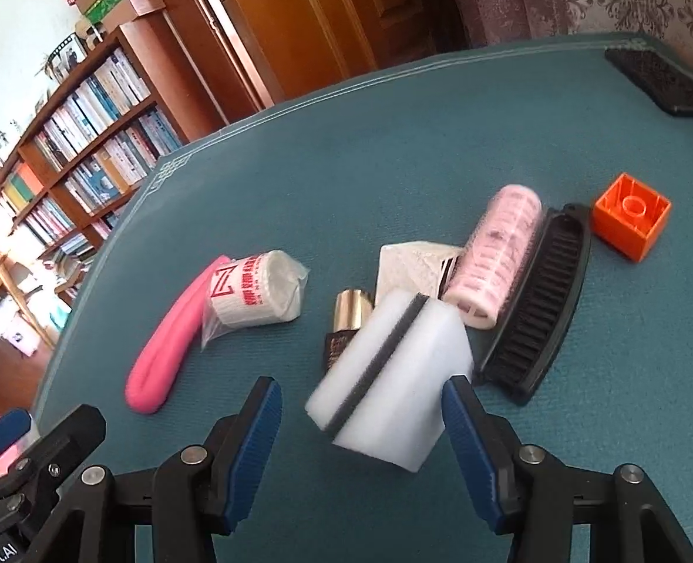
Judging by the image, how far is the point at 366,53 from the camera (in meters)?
0.563

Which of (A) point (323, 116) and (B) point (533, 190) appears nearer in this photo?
(B) point (533, 190)

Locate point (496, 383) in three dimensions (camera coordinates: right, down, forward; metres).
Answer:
(0.059, 0.040, 0.129)

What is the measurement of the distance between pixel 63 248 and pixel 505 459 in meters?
2.070

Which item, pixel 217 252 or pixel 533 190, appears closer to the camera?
pixel 533 190

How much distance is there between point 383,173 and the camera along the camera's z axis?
0.248 metres

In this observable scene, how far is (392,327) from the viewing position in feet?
0.358

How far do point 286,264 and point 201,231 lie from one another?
0.156 meters

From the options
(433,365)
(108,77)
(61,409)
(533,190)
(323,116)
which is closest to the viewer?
(433,365)

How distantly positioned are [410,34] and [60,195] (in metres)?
1.503

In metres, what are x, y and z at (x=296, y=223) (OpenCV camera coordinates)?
(-0.035, -0.040, 0.249)

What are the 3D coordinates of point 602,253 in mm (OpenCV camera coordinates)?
(124, -15, 142)

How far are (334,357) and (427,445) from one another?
0.172 feet

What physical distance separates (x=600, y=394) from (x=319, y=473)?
0.384ft

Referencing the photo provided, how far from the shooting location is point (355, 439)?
3.64 inches

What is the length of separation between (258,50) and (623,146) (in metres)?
0.457

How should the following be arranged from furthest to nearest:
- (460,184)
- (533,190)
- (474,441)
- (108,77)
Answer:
1. (108,77)
2. (460,184)
3. (533,190)
4. (474,441)

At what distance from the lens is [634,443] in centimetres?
9.0

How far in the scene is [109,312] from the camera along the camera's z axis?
0.290m

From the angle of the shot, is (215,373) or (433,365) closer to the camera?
(433,365)

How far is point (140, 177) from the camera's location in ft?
3.810

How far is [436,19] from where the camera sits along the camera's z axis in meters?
0.681

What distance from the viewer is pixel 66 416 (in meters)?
0.106
